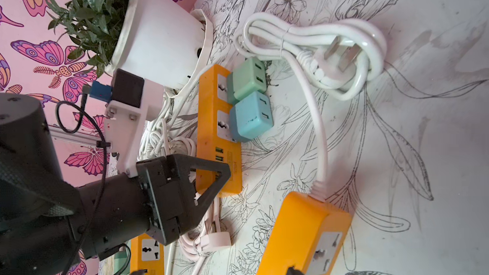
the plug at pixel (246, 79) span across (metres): 0.049
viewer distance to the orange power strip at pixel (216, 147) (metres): 0.253
